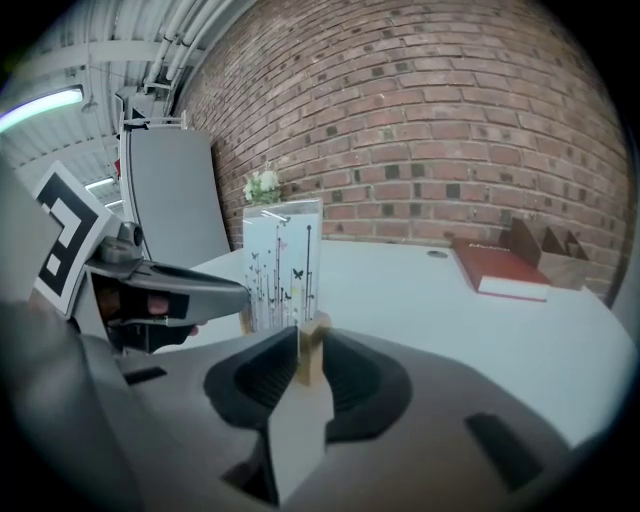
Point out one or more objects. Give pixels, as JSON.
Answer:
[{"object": "panel", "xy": [282, 263]}]

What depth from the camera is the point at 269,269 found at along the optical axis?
120mm

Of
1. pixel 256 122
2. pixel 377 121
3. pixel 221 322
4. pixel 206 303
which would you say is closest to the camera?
pixel 206 303

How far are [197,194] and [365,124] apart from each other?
36.13 inches

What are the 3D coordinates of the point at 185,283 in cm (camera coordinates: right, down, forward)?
(-9.6, 2.2, 9.3)

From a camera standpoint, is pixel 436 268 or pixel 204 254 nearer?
pixel 436 268

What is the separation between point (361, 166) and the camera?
0.433 m

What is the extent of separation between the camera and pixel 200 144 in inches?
26.43

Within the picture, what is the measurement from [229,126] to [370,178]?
89.2 cm

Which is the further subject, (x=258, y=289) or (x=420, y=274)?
(x=420, y=274)

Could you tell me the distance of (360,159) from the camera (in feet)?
1.400

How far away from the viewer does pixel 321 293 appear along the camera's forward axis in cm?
27.2

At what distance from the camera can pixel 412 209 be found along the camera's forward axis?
39.7 cm

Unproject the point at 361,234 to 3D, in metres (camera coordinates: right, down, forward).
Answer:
(0.171, -0.070, 0.515)

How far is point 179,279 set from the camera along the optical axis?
0.306ft

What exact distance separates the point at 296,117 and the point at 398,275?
658mm

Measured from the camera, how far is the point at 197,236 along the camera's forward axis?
30.10 inches

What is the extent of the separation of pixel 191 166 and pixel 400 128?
1029 millimetres
